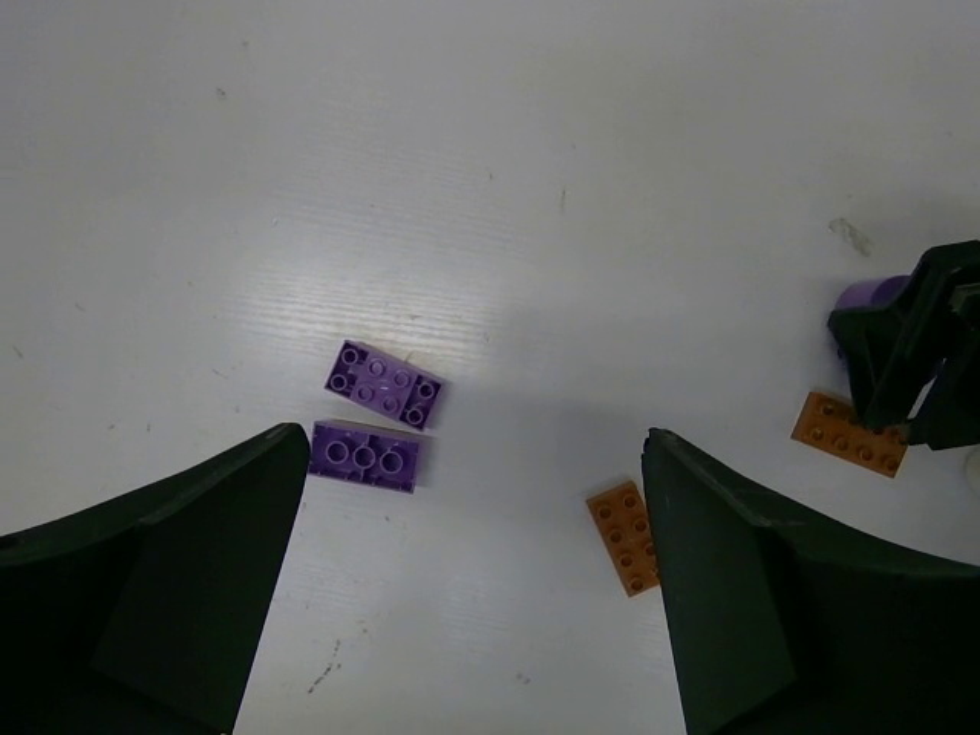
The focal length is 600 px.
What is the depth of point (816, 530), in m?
0.08
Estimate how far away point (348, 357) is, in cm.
34.8
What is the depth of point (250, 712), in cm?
37.7
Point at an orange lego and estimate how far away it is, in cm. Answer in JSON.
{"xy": [829, 427], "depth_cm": 35.8}
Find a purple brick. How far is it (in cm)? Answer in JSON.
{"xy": [369, 375], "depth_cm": 34.7}
